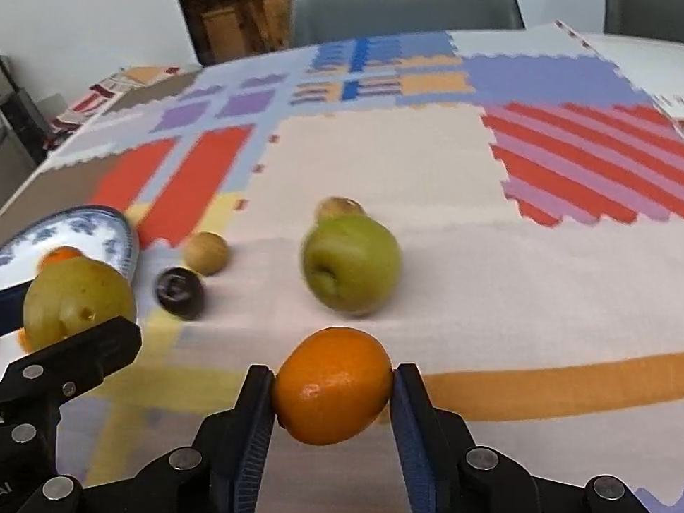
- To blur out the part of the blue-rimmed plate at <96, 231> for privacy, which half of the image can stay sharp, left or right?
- Right
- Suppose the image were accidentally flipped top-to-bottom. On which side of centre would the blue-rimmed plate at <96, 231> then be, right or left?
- Left
